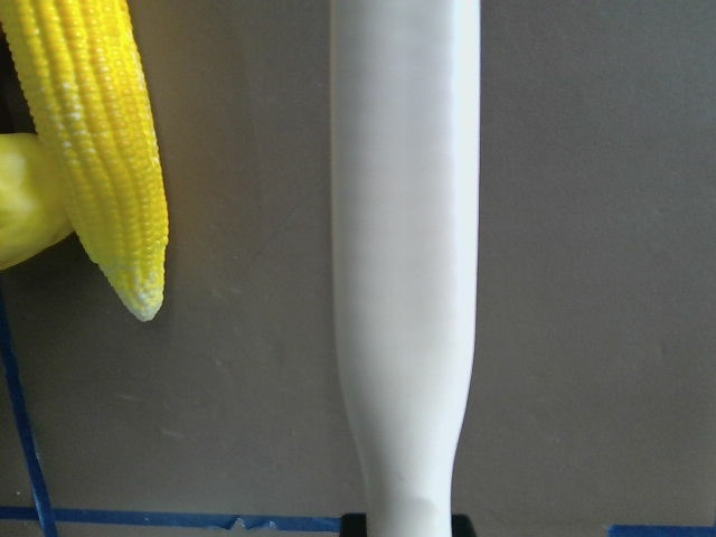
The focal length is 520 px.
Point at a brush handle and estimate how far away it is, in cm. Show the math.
Pixel: (405, 257)
Endpoints: (332, 268), (477, 268)
Apparent size = 477 - 332 = 145 px
Actual size ~ 3.2 cm
Depth = focal length * actual size / apparent size = 520 * 3.2 / 145 = 11.5 cm
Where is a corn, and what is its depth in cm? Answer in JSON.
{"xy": [100, 145], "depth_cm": 22.2}
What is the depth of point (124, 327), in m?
0.292
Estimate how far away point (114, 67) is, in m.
0.220
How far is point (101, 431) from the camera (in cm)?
30.9
